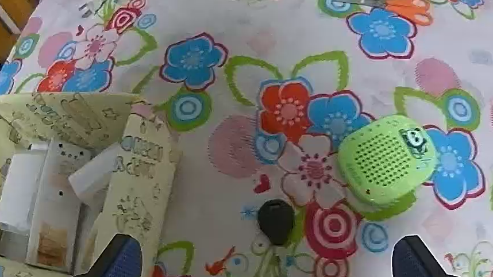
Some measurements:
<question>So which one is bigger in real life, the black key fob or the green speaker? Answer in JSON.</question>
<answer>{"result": "green speaker"}</answer>
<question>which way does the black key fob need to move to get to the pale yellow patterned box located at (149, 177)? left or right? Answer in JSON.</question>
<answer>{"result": "left"}</answer>
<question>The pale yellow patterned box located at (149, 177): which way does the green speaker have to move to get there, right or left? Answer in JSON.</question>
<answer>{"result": "left"}</answer>
